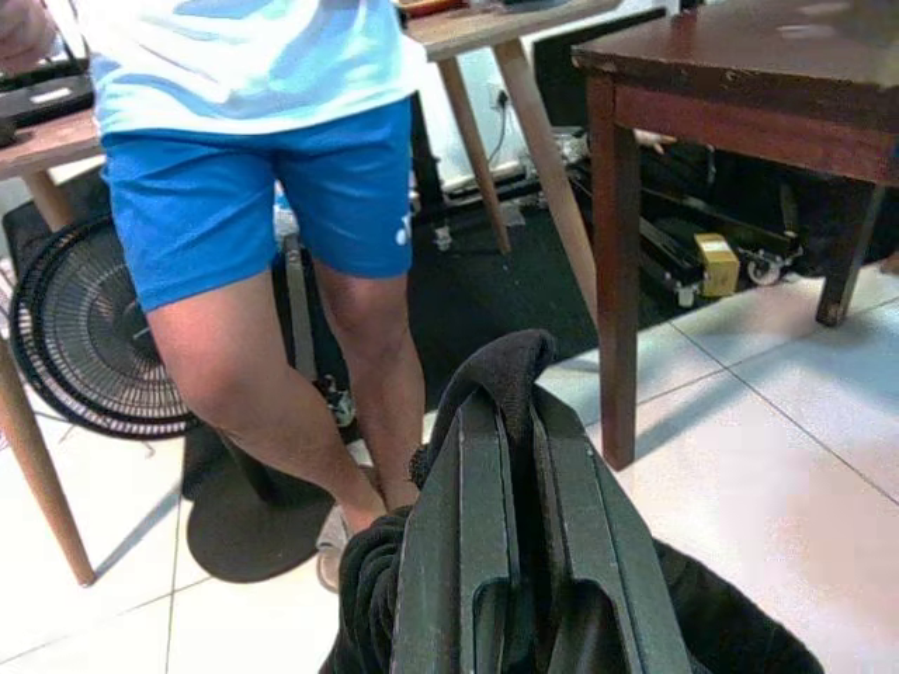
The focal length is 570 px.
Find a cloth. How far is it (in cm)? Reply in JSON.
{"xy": [191, 193], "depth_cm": 53.0}
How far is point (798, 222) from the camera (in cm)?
124.1
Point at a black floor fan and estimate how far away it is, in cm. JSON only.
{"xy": [82, 343], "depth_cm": 75.3}
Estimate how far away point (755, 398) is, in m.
1.051
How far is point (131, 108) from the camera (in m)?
0.514
